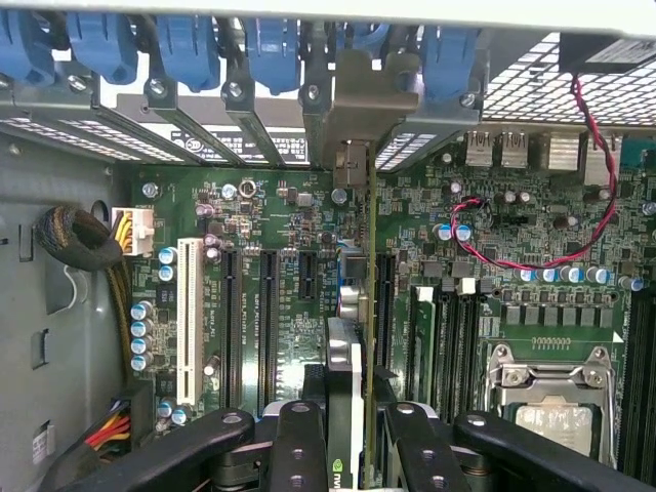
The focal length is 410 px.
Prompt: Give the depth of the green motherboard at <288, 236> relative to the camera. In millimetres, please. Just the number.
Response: 217

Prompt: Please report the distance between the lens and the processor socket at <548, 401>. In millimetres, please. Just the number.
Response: 220

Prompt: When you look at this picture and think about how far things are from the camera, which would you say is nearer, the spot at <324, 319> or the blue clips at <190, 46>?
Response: blue clips at <190, 46>

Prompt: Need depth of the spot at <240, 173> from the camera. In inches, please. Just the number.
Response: 8.5

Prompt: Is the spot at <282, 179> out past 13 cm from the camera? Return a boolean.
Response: true

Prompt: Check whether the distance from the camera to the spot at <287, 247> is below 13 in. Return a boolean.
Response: true

